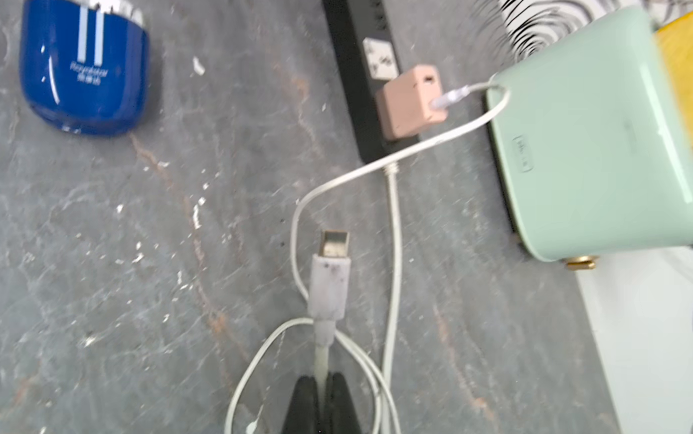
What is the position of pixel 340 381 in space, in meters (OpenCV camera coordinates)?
(-0.002, 0.040, 0.090)

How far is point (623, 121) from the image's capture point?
0.330 meters

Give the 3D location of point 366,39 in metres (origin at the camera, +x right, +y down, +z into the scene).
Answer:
(0.017, -0.145, 0.288)

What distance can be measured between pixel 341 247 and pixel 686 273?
0.581 metres

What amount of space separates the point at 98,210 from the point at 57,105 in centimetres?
5.2

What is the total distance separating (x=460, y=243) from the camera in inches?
14.38

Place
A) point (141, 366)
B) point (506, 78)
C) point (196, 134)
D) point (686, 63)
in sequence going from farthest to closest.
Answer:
point (506, 78) > point (686, 63) > point (196, 134) > point (141, 366)

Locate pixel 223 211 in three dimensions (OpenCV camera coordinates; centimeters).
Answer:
(-8.1, -0.3, 21.3)

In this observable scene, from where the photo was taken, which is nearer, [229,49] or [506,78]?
[229,49]

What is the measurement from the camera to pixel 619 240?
1.166 feet

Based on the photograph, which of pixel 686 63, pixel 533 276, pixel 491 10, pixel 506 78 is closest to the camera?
pixel 686 63

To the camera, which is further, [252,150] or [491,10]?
[491,10]

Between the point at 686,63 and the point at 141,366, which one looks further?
the point at 686,63

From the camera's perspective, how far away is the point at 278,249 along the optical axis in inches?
9.17

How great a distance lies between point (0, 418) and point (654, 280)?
2.201 feet

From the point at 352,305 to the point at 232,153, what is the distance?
5.48 inches

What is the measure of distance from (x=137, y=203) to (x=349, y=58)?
0.204m

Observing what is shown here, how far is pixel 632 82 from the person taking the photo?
1.064ft

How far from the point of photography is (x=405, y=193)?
0.326 m

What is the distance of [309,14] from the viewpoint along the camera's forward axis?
293 mm

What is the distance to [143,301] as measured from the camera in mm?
177

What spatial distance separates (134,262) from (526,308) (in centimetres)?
41.5

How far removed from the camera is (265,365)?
0.700 ft
